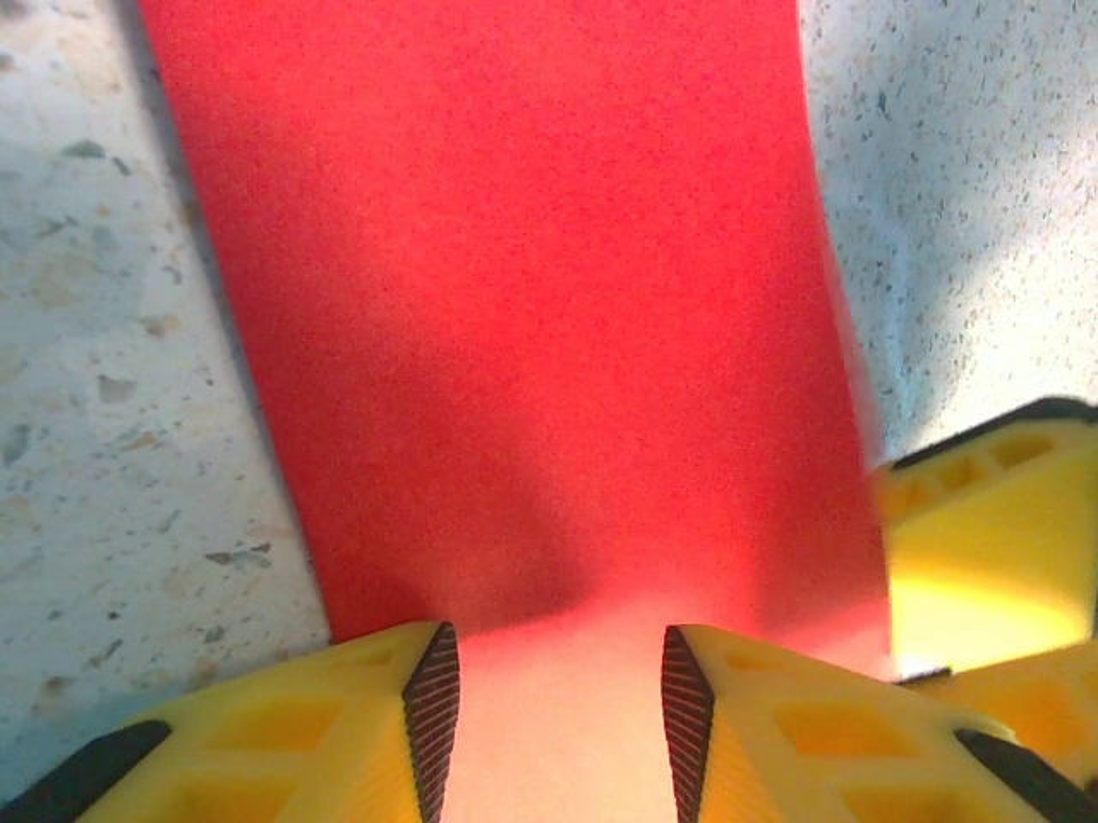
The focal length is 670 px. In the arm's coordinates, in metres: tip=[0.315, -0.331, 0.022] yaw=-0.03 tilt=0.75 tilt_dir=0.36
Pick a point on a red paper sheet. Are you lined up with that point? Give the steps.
Red paper sheet: pixel (520, 232)
Where the gripper would land, going straight down: (519, 630)
Offset right in the picture ≈ 0.002 m
Offset up in the picture ≈ 0.058 m
Picture right, in the arm's axes = (cos(yaw), sin(yaw)) = (cos(-0.03), sin(-0.03)) = (1.000, -0.030)
Picture up, in the arm's axes = (-sin(yaw), cos(yaw)) = (0.030, 1.000)
Move = offset right · picture right + offset up · picture up = 0.002 · (1.000, -0.030) + 0.058 · (0.030, 1.000) = (0.004, 0.058) m
Target = tip + move = (0.315, -0.331) + (0.004, 0.058) = (0.319, -0.273) m
Length of the move = √(0.004² + 0.058²) = 0.058 m
Lined up (within 0.02 m)? 0.058 ≥ 0.02, so no
